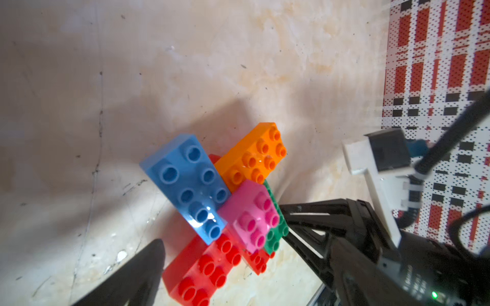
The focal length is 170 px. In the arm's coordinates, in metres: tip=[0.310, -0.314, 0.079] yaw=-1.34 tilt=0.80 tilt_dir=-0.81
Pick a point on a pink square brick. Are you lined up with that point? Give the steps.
Pink square brick: at (249, 212)
Spot straight below the gripper: (235, 239)
Error right in the image: about 0.008 m
Error up in the image: about 0.015 m
Image right, in the arm's axes = (cos(yaw), sin(yaw)) = (cos(-1.34), sin(-1.34)) = (0.229, -0.973)
Image up, in the arm's axes = (-sin(yaw), cos(yaw)) = (0.973, 0.229)
Move = error right * image right + error up * image up = 0.008 * (0.229, -0.973) + 0.015 * (0.973, 0.229) = (0.016, -0.004) m
Target = tip + move = (0.310, -0.314) + (0.016, -0.004) = (0.326, -0.318) m
Distance to move = sqrt(0.016^2 + (-0.004)^2) = 0.016 m
Lined up (within 0.02 m)? 0.016 < 0.02, so yes
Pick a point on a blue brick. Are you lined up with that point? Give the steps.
Blue brick: at (179, 168)
Spot straight below the gripper: (235, 239)
Error right in the image: about -0.025 m
Error up in the image: about 0.041 m
Image right, in the arm's axes = (cos(yaw), sin(yaw)) = (cos(-1.34), sin(-1.34)) = (0.229, -0.973)
Image up, in the arm's axes = (-sin(yaw), cos(yaw)) = (0.973, 0.229)
Move = error right * image right + error up * image up = -0.025 * (0.229, -0.973) + 0.041 * (0.973, 0.229) = (0.034, 0.034) m
Target = tip + move = (0.310, -0.314) + (0.034, 0.034) = (0.344, -0.280) m
Distance to move = sqrt(0.034^2 + 0.034^2) = 0.048 m
Lined up (within 0.02 m)? 0.048 >= 0.02, so no
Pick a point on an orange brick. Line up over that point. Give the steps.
Orange brick: at (252, 158)
Spot straight below the gripper: (235, 239)
Error right in the image: about 0.027 m
Error up in the image: about 0.042 m
Image right, in the arm's axes = (cos(yaw), sin(yaw)) = (cos(-1.34), sin(-1.34)) = (0.229, -0.973)
Image up, in the arm's axes = (-sin(yaw), cos(yaw)) = (0.973, 0.229)
Move = error right * image right + error up * image up = 0.027 * (0.229, -0.973) + 0.042 * (0.973, 0.229) = (0.047, -0.017) m
Target = tip + move = (0.310, -0.314) + (0.047, -0.017) = (0.357, -0.331) m
Distance to move = sqrt(0.047^2 + (-0.017)^2) = 0.050 m
Already lined up (within 0.02 m)? 0.050 >= 0.02, so no
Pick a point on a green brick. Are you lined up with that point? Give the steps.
Green brick: at (279, 232)
Spot straight below the gripper: (235, 239)
Error right in the image: about 0.064 m
Error up in the image: about -0.027 m, ignoring height (the point only appears above the landing spot because of the viewpoint)
Image right, in the arm's axes = (cos(yaw), sin(yaw)) = (cos(-1.34), sin(-1.34)) = (0.229, -0.973)
Image up, in the arm's axes = (-sin(yaw), cos(yaw)) = (0.973, 0.229)
Move = error right * image right + error up * image up = 0.064 * (0.229, -0.973) + (-0.027) * (0.973, 0.229) = (-0.012, -0.068) m
Target = tip + move = (0.310, -0.314) + (-0.012, -0.068) = (0.298, -0.382) m
Distance to move = sqrt((-0.012)^2 + (-0.068)^2) = 0.069 m
Lined up (within 0.02 m)? 0.069 >= 0.02, so no
